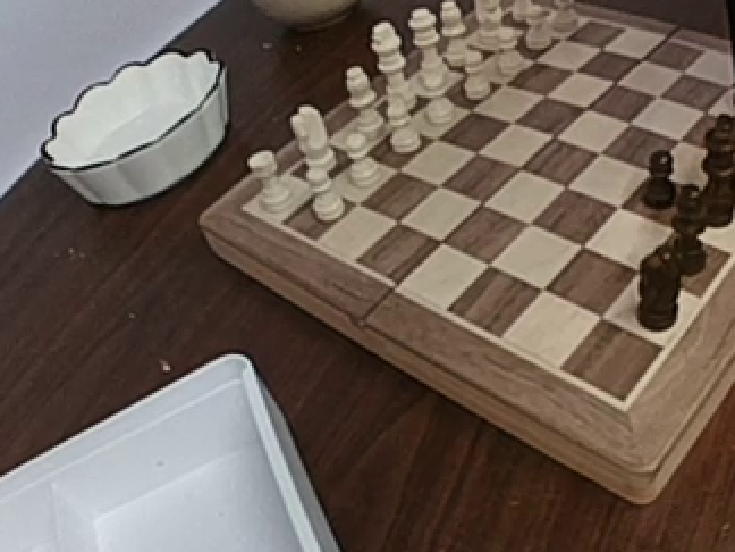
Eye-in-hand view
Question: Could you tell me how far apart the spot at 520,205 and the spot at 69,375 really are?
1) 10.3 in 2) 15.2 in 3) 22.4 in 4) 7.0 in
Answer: 1

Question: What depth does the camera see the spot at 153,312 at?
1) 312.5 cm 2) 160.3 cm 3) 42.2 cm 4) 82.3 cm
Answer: 3

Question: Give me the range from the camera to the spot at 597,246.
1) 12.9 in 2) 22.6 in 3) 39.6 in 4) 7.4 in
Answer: 1

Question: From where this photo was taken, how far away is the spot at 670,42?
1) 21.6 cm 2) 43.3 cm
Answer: 2

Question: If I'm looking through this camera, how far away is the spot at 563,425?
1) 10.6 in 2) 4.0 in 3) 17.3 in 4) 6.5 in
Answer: 1

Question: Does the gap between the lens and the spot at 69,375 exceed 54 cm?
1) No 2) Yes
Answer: 1

